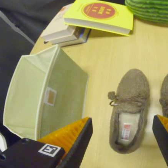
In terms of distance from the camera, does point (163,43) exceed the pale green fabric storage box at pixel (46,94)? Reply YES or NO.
YES.
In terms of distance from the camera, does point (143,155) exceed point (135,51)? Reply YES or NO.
NO.
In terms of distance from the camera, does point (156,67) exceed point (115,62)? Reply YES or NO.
NO.
